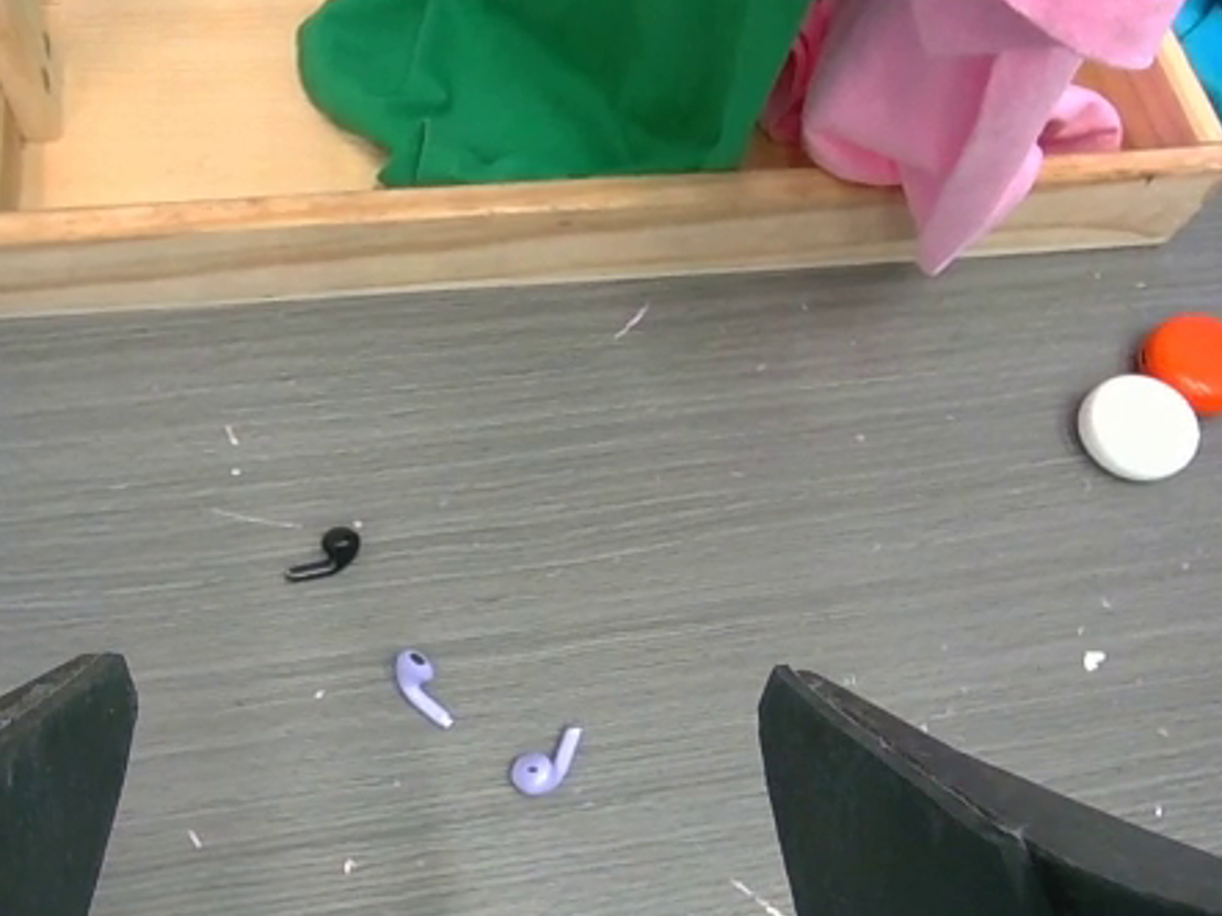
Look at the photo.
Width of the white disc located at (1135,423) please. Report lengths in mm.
My estimate is 51mm.
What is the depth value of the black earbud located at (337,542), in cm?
Somewhere near 43.1cm.
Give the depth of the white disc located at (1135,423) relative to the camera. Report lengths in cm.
Approximately 46.9cm.
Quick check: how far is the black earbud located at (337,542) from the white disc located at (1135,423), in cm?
Around 35.0cm.
